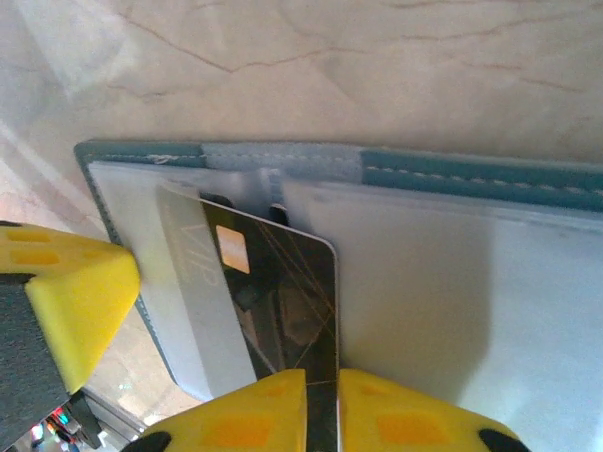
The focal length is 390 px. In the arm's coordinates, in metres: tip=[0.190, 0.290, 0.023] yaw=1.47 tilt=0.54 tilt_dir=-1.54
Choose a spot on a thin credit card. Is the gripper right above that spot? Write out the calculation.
Thin credit card: at (278, 269)
Going straight down, the gripper lands at: (324, 384)
Offset right in the picture ≈ -0.012 m
Offset up in the picture ≈ 0.028 m
Picture right, in the arm's axes = (cos(yaw), sin(yaw)) = (cos(1.47), sin(1.47)) = (0.101, 0.995)
Picture up, in the arm's axes = (-sin(yaw), cos(yaw)) = (-0.995, 0.101)
Move = offset right × picture right + offset up × picture up = -0.012 × (0.101, 0.995) + 0.028 × (-0.995, 0.101) = (-0.029, -0.009) m
Goal = tip + move = (0.190, 0.290) + (-0.029, -0.009) = (0.161, 0.281) m
Length of the move = √((-0.029)² + (-0.009)²) = 0.030 m
Lined up (within 0.02 m)? 0.030 ≥ 0.02, so no
